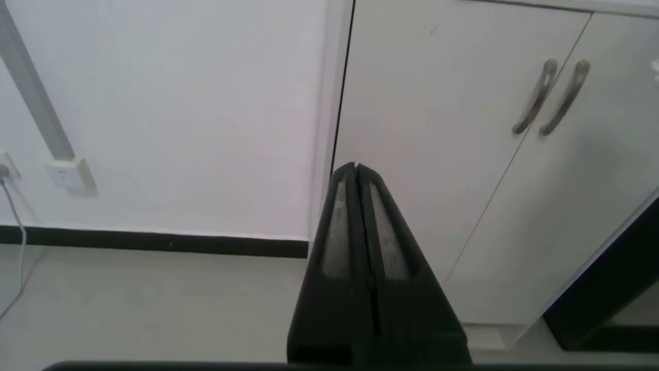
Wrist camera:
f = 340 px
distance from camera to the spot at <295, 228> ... 83.8 cm
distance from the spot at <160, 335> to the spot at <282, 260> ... 31.8 cm
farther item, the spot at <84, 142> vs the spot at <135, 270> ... The spot at <135, 270>
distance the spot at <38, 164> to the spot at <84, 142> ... 12.0 cm
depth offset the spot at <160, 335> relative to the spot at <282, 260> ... -16.2 cm
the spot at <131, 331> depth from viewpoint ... 71.9 cm
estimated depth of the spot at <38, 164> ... 69.1 cm
